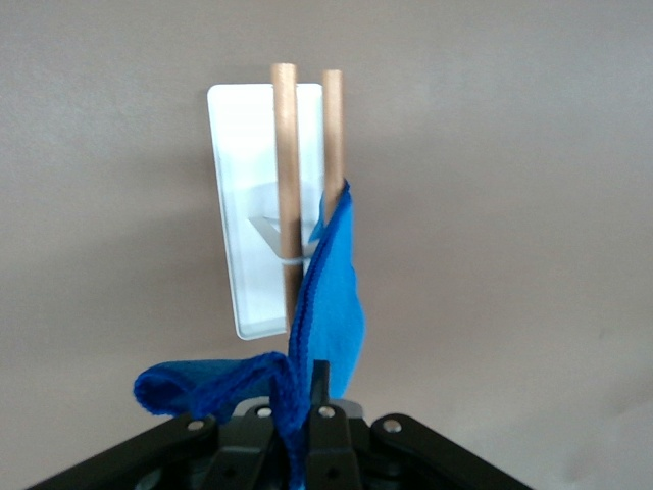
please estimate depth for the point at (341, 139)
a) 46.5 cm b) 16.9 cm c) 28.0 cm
c
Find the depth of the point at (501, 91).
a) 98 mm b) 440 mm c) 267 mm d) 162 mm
b
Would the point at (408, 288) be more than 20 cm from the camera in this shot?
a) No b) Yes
b
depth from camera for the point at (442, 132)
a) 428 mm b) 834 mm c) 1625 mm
a
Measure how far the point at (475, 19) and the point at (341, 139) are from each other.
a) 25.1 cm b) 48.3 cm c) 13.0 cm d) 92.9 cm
a
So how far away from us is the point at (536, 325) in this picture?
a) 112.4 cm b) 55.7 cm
b
